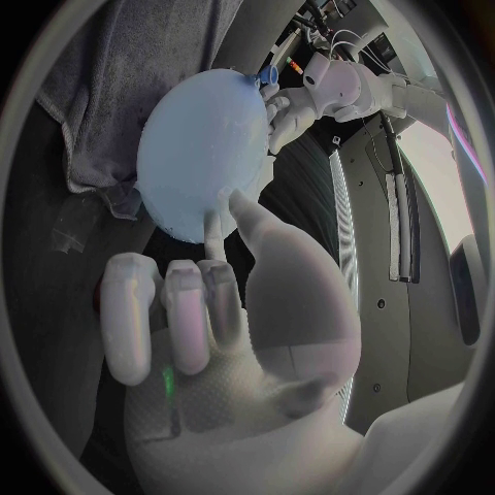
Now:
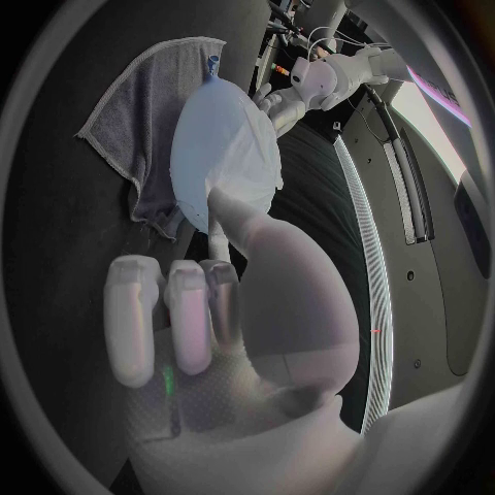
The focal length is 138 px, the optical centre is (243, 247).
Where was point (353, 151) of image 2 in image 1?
[347, 169]
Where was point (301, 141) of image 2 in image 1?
[298, 143]
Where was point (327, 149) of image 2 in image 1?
[322, 159]
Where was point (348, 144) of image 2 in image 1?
[343, 161]
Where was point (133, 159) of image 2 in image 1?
[74, 93]
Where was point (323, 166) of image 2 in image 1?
[315, 174]
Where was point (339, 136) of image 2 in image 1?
[336, 151]
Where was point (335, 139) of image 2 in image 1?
[332, 153]
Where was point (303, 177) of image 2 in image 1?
[294, 180]
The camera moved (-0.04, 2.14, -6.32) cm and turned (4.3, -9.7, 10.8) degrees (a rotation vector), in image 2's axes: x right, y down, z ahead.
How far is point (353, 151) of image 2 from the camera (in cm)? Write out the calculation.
In image 1: (347, 169)
Lens distortion: too large to triangulate
Estimated depth ≈ 150.8 cm
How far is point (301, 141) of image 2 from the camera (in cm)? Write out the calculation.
In image 1: (298, 143)
Lens distortion: too large to triangulate
Estimated depth ≈ 149.5 cm
